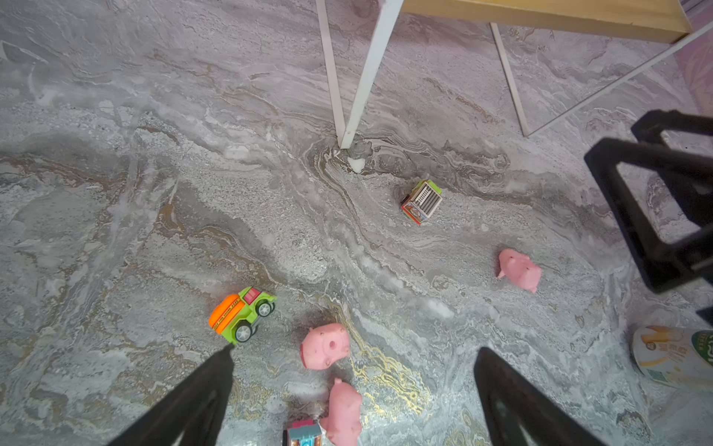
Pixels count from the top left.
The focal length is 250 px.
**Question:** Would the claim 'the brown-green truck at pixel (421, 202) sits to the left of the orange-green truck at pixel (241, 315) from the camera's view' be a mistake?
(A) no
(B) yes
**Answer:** B

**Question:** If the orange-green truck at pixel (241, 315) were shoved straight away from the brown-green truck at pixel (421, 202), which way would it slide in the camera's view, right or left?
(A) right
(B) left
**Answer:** B

